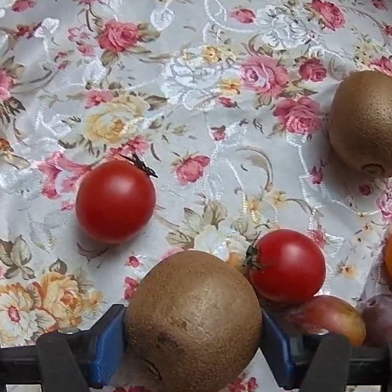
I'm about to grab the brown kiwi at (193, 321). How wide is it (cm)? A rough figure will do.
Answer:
around 5 centimeters
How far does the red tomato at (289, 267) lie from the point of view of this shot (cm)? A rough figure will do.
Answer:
around 17 centimeters
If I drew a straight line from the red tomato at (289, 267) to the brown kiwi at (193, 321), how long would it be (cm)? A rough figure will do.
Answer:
around 6 centimeters
